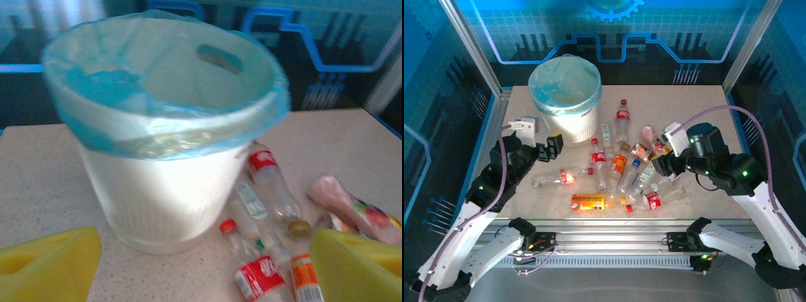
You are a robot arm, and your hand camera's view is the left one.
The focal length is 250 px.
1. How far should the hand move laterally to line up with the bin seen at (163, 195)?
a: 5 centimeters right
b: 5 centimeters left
b
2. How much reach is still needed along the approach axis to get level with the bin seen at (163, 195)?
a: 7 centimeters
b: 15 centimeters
b
